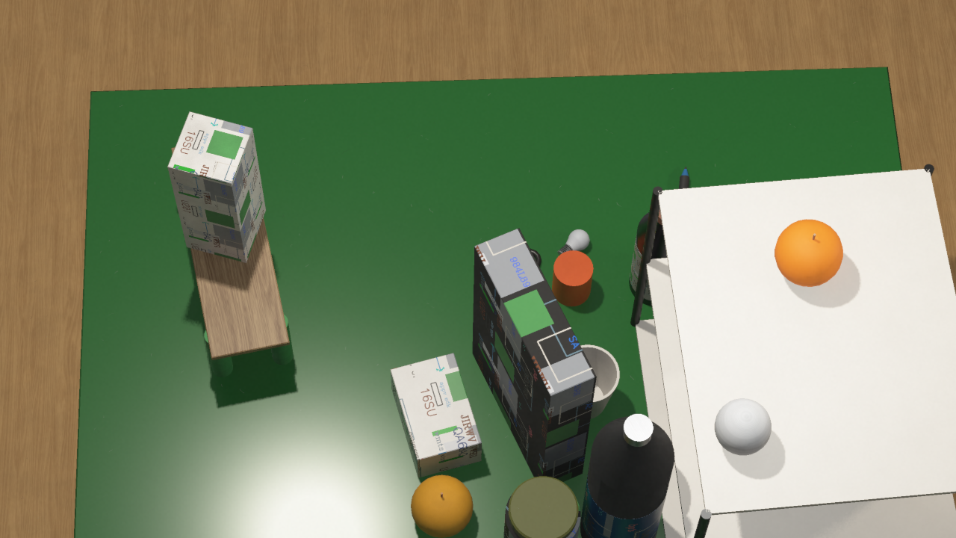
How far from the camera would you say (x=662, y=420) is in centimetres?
265.2

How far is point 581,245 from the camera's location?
8.969 ft

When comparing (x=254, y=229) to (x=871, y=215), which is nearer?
(x=871, y=215)

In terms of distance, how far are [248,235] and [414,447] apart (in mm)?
309

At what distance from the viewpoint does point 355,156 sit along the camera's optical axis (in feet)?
9.206

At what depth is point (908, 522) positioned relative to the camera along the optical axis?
2.424 meters

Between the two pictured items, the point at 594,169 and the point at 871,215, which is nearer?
the point at 871,215

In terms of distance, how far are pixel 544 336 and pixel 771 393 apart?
248mm

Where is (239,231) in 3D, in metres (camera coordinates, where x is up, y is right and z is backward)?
(0.043, -0.269, -2.561)

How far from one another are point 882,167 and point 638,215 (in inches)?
12.26

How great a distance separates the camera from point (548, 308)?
2401 millimetres

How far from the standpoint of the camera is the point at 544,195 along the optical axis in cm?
278.5

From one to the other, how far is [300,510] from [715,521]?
0.492m

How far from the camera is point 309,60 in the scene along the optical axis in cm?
357.7

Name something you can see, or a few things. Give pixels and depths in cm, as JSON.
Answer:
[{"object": "bottle", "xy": [627, 480], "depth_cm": 236.0}, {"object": "bulb", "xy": [576, 241], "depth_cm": 273.2}]

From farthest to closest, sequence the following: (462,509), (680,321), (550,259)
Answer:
(550,259), (462,509), (680,321)

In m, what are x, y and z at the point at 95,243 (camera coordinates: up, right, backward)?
(0.031, -0.464, -2.751)

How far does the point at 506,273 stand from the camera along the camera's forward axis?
95.19 inches
